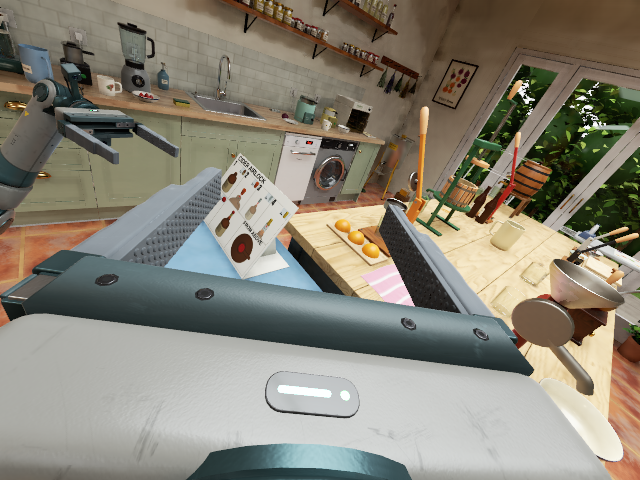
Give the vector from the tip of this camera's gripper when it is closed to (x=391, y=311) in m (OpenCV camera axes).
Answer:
(0.033, 0.052, -0.125)

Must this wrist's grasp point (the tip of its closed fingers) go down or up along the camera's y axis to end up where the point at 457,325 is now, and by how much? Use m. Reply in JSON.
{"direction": "down", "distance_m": 0.057}

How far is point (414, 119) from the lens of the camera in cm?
415.3

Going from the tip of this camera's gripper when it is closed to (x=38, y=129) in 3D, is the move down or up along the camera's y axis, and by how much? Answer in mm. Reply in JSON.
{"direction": "up", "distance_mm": 215}

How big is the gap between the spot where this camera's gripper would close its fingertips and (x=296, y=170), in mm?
2655

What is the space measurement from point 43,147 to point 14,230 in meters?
1.727

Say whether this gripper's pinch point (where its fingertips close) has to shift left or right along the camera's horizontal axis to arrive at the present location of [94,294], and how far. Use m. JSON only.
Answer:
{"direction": "left", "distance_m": 0.042}

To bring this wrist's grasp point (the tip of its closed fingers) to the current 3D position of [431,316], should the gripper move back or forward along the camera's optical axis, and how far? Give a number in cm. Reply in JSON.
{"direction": "back", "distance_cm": 12.3}

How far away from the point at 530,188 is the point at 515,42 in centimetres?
231.3

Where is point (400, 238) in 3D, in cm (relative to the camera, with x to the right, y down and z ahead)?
(5.4, -0.1, 17.5)

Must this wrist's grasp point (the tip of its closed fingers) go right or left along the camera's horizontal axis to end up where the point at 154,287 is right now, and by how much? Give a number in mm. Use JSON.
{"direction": "left", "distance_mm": 32}

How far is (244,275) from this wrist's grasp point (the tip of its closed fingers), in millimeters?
712

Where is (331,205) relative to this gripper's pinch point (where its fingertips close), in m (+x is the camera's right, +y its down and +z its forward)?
(0.164, -0.428, 3.265)

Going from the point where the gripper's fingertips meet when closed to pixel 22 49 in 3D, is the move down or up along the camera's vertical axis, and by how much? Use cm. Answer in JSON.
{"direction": "up", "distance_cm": 91.2}

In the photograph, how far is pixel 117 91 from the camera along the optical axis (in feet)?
5.260

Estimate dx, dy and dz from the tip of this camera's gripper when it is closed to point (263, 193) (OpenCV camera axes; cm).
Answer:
(-18.7, -13.3, 71.2)

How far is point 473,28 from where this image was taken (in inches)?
133.45

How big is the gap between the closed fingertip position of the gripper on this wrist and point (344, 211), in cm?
108.2

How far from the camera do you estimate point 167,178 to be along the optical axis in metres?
2.045

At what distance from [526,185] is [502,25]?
2.519 metres
